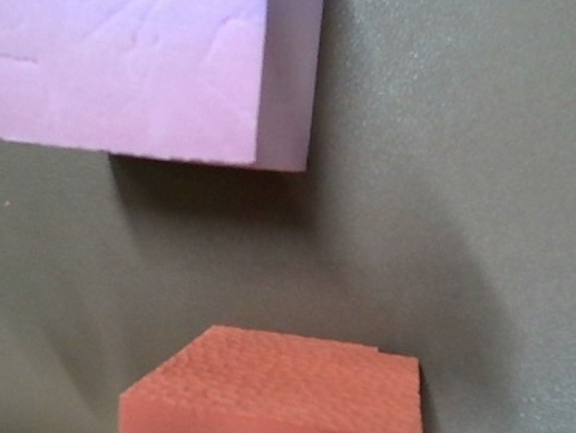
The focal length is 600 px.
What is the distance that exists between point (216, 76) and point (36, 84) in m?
0.04

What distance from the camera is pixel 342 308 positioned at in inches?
6.56

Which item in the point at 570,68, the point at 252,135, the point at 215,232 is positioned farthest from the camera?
the point at 215,232

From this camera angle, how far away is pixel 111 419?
7.18 inches

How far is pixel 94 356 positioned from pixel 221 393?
0.250ft

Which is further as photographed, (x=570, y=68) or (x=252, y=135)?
(x=570, y=68)

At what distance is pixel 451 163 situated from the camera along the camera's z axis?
159mm

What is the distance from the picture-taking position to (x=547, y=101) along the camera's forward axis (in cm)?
15.4

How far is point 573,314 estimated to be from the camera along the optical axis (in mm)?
154

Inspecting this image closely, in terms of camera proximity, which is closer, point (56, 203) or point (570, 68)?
point (570, 68)

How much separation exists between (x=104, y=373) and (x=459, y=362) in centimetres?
10.6

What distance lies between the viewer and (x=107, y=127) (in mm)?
113

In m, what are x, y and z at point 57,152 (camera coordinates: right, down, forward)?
(-0.068, -0.019, 0.181)

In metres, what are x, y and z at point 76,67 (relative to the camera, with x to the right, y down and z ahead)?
(-0.039, -0.027, 0.114)

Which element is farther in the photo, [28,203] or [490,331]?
[28,203]

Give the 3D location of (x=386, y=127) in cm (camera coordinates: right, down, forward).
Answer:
(2.7, -2.4, 16.2)

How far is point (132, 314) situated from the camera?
0.18 m

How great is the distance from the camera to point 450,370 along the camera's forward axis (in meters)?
0.16

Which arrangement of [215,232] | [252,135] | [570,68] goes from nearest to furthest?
[252,135] → [570,68] → [215,232]

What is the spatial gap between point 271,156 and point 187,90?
21mm

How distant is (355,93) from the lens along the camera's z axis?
0.535 ft

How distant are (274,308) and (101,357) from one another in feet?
0.19

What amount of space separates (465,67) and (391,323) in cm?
7.1
